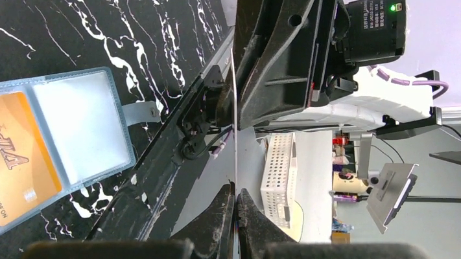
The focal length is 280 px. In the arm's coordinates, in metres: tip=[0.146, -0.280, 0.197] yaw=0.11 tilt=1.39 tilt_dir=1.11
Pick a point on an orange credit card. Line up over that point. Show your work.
Orange credit card: at (11, 168)
Going straight down, the gripper lands at: (15, 184)
Gap right in the image ≈ -0.003 m
Gap up in the image ≈ 0.012 m
Image right, in the arm's axes = (cos(yaw), sin(yaw)) = (cos(0.11), sin(0.11)) = (0.994, 0.110)
Image up, in the arm's axes = (-sin(yaw), cos(yaw)) = (-0.110, 0.994)
Move = gap right * image right + gap up * image up = -0.003 * (0.994, 0.110) + 0.012 * (-0.110, 0.994) = (-0.004, 0.012) m
New position = tip + move = (0.146, -0.280) + (-0.004, 0.012) = (0.142, -0.268) m
Length of the move = sqrt((-0.004)^2 + 0.012^2) = 0.013 m
Already lined up (within 0.02 m)? 0.013 < 0.02, so yes
